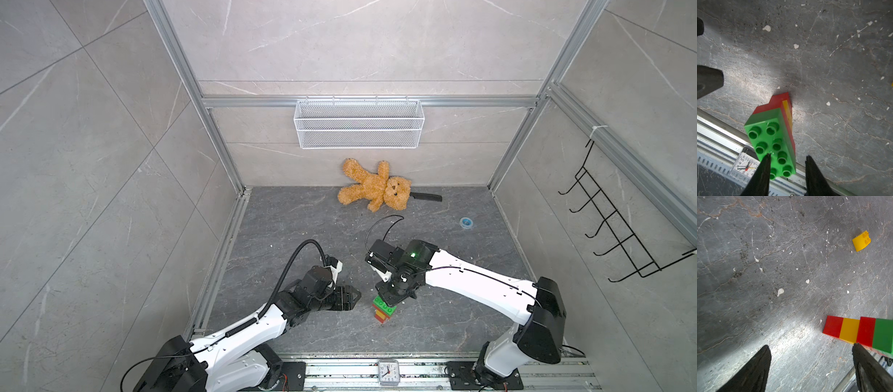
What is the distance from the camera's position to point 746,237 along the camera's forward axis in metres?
0.152

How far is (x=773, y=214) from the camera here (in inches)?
6.68

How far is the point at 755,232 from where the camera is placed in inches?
6.17

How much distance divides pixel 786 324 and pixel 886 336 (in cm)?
12.5

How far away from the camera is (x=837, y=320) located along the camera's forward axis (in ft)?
0.588

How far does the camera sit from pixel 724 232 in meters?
0.142

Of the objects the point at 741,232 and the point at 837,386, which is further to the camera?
the point at 837,386

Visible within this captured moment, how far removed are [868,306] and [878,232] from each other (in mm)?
253

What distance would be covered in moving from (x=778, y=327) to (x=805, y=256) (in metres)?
0.114

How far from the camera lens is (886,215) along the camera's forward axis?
0.376 metres

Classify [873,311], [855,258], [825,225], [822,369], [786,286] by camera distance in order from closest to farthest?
[786,286] < [822,369] < [825,225] < [855,258] < [873,311]

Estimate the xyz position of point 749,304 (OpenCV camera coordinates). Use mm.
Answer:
(-54, 12, 150)

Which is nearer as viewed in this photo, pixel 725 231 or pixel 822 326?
pixel 725 231

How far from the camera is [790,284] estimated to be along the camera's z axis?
0.580 ft

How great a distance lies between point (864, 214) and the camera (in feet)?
0.966

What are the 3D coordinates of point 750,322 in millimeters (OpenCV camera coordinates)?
(-52, 32, 150)

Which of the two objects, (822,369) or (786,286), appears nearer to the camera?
(786,286)

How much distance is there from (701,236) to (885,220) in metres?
0.536

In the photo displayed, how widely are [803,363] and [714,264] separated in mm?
171

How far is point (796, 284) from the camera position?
18.1cm

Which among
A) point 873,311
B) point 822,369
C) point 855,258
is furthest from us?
point 873,311

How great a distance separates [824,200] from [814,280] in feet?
0.538

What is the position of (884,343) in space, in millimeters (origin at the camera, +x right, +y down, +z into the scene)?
(92, 48, 105)
